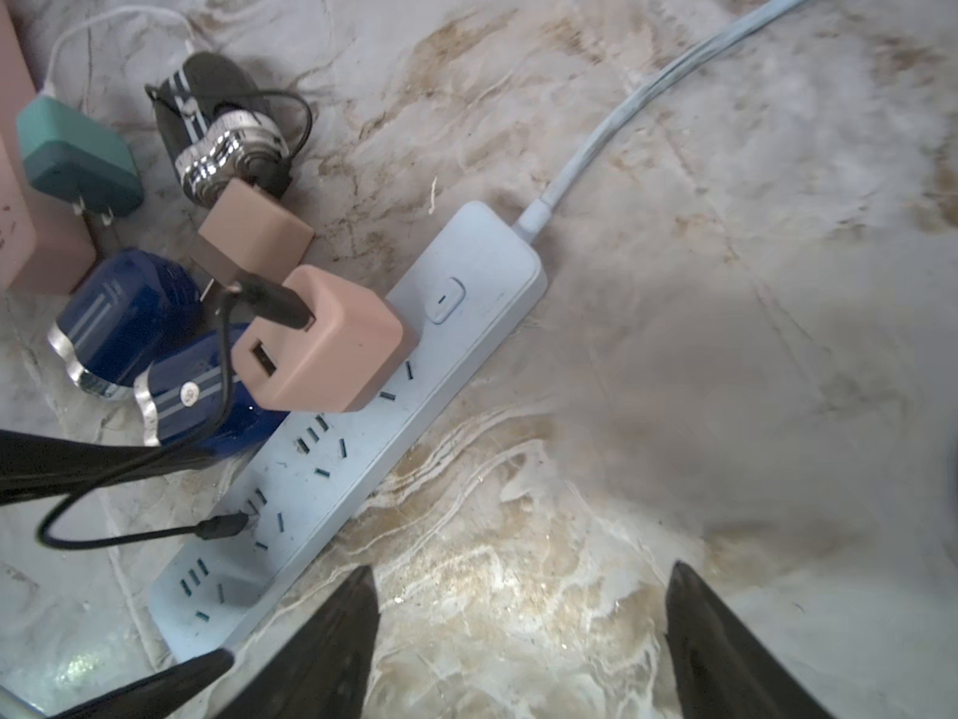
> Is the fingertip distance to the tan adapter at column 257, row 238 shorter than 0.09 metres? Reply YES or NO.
NO.
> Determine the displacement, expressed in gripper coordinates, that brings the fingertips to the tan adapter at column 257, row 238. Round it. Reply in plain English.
In the gripper's own frame, the offset from the fingertips to the tan adapter at column 257, row 238 is 0.13 metres left, 0.05 metres up and 0.13 metres forward.
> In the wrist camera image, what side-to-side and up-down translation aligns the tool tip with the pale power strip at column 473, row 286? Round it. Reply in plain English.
The lateral and vertical move bringing the gripper in line with the pale power strip at column 473, row 286 is 0.02 metres left and 0.04 metres up.
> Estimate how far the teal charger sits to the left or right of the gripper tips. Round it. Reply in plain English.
The left/right gap between the gripper fingers and the teal charger measures 0.24 metres left.
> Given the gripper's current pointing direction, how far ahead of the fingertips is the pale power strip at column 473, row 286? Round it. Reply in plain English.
The approach-axis offset between the TCP and the pale power strip at column 473, row 286 is 0.09 metres.
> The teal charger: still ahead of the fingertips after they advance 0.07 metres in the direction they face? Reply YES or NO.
YES.
